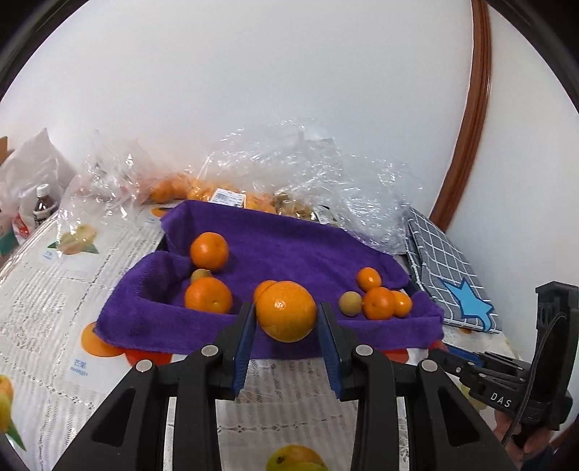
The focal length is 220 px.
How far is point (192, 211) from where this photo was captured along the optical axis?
11.53 inches

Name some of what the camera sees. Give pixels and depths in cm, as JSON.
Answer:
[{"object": "pale round fruit", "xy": [350, 303], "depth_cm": 23.0}, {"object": "purple towel", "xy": [289, 249], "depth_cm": 32.8}]

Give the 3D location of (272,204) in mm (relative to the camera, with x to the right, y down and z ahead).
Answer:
(-25, -86, 405)

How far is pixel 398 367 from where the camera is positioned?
0.069 metres

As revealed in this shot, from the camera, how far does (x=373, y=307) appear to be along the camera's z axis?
0.229 m

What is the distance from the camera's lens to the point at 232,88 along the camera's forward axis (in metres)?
0.360

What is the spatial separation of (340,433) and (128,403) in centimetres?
15.1

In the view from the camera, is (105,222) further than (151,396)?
Yes

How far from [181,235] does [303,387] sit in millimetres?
208

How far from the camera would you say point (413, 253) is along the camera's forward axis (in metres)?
0.397

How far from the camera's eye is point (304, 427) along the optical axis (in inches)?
4.91

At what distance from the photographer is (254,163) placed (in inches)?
16.02

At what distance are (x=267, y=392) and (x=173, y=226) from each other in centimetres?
19.9

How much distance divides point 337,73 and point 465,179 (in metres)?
0.515

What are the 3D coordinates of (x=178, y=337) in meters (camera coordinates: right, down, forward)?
(-0.080, 0.064, 0.143)

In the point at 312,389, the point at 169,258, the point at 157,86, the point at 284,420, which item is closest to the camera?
the point at 284,420

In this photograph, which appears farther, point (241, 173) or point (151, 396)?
point (241, 173)

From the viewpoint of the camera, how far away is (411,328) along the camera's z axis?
208 millimetres
